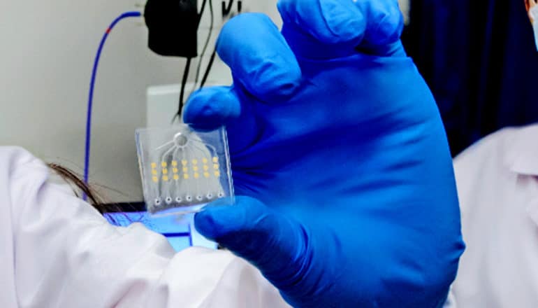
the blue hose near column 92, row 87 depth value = 1198 mm.
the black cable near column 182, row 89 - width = 5 mm.
